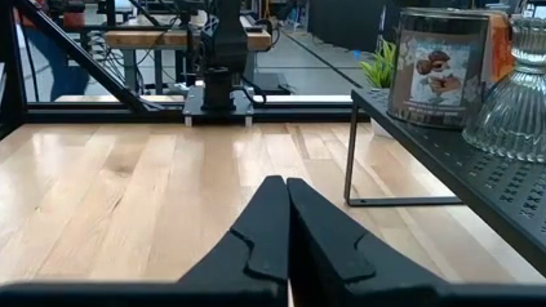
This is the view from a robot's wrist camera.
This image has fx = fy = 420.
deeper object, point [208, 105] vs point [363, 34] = point [363, 34]
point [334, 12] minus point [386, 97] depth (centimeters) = 420.6
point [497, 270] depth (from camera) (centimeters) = 40.5
